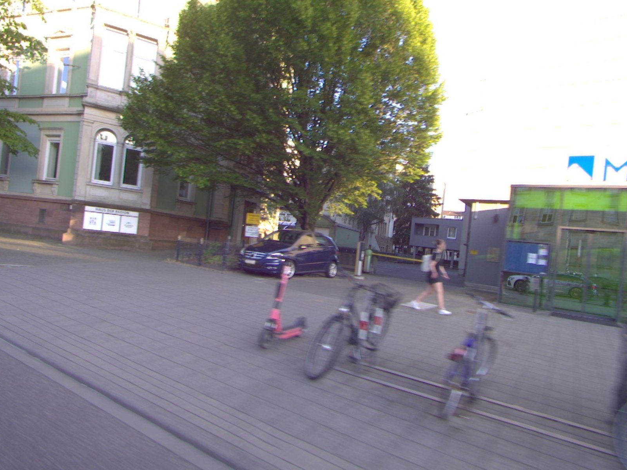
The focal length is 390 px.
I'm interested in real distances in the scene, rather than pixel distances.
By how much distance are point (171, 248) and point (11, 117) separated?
27.3ft

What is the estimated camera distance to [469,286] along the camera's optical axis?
57.9 ft

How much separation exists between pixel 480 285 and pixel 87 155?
17882mm

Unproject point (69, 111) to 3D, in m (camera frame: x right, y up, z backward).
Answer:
(-11.08, 5.40, -18.08)

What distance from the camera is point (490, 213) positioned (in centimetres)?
1740

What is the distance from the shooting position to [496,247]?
1714 centimetres

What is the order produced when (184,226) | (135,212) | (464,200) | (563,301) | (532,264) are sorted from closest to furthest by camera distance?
(532,264) → (563,301) → (135,212) → (464,200) → (184,226)

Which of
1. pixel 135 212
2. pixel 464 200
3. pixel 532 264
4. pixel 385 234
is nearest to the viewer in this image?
pixel 532 264

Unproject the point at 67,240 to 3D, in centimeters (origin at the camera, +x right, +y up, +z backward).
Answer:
(-997, -21, -1603)

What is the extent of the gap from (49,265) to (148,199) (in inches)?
279

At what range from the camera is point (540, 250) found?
11809 millimetres

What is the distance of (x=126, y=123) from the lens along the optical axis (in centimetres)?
1296

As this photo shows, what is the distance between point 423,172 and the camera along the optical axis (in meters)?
18.4

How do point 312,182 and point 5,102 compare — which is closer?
point 312,182

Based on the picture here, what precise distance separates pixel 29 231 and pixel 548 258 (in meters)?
21.4

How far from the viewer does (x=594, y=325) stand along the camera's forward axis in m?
9.67

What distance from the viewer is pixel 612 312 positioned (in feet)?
42.0

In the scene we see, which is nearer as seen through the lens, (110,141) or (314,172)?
(314,172)

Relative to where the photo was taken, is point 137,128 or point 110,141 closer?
point 137,128

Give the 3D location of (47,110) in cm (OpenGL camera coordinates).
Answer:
(-1236, 556, -1854)

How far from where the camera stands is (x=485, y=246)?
1739cm

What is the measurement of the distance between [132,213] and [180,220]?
3.75 m

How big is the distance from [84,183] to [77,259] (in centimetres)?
534
